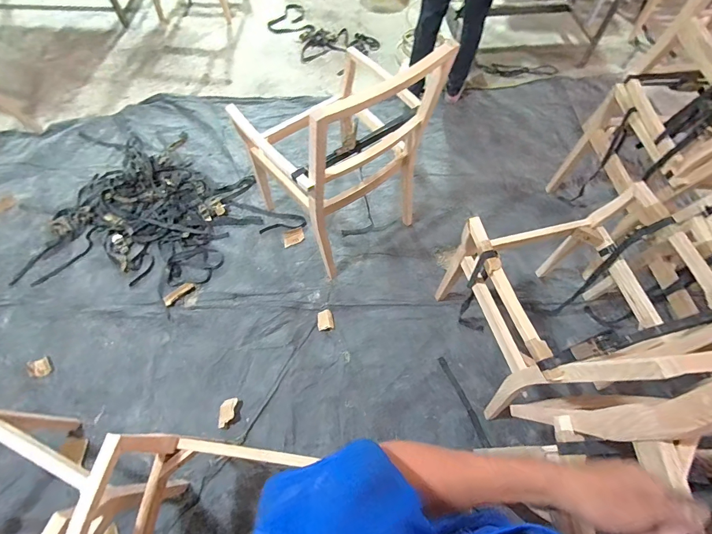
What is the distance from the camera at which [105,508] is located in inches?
34.02

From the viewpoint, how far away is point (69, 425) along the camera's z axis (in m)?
1.30

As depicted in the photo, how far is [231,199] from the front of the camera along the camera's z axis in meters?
1.82

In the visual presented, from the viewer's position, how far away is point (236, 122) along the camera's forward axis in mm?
1246

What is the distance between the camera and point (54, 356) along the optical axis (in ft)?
4.80

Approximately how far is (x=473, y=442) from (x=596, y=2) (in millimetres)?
2511

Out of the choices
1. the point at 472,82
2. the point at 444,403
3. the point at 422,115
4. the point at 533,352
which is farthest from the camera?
the point at 472,82

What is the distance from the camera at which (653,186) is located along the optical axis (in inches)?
48.00

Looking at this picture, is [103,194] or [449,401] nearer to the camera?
[449,401]

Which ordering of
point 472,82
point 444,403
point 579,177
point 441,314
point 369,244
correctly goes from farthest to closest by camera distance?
point 472,82 > point 579,177 > point 369,244 > point 441,314 > point 444,403

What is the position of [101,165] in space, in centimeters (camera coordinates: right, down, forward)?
(-130.5, -52.0, 187.1)

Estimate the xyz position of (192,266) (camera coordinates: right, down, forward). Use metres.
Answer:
(-0.744, -0.001, 1.657)

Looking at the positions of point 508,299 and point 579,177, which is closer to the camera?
point 508,299

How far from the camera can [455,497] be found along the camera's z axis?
1.201 ft

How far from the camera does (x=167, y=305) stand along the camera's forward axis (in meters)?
1.54

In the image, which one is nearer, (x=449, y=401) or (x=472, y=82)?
(x=449, y=401)

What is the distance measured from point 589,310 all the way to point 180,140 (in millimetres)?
2207

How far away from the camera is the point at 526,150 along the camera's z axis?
1.99 meters

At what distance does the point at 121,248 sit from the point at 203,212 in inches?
15.64

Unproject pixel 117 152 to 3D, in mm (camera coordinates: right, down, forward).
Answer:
(-1259, -605, 1923)

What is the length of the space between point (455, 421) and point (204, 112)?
2.04m

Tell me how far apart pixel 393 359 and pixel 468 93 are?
1663 millimetres

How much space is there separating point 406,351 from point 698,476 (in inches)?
35.39
